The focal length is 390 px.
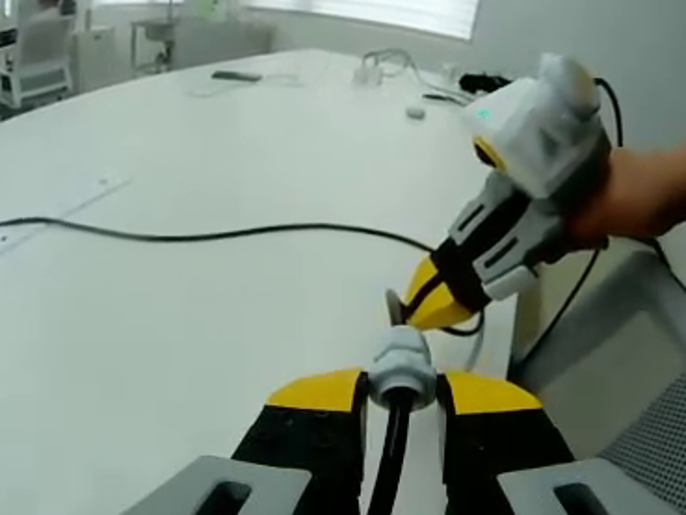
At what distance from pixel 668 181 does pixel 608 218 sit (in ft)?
0.164

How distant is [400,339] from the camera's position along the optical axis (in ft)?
0.426

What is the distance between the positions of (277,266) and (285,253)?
28 millimetres

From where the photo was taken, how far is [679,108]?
1.485 metres

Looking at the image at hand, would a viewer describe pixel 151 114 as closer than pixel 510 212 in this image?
No

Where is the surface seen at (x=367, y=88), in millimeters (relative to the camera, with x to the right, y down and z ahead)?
(75, -586, 1277)

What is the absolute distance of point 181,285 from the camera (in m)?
0.398

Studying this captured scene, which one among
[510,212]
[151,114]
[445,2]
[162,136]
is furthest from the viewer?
[445,2]

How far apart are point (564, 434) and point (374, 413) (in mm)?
159

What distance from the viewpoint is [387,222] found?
1.808 feet

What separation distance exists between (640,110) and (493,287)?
225.4cm

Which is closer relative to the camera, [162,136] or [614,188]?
[614,188]

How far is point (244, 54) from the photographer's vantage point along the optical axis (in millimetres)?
1829

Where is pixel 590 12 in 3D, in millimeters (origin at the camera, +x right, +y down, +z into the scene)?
(1322, -1307, 1509)

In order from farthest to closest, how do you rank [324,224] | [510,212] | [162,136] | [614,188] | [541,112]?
[162,136] > [324,224] > [510,212] > [614,188] > [541,112]

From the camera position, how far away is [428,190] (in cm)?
65.2

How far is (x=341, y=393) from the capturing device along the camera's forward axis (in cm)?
10.2

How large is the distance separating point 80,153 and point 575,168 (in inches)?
30.67

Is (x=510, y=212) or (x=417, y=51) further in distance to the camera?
(x=417, y=51)

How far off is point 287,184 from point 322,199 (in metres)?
0.069

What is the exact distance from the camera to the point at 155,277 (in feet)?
1.309

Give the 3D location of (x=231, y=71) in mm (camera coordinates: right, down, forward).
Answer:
(-423, -647, 1264)

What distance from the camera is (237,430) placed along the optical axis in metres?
0.278
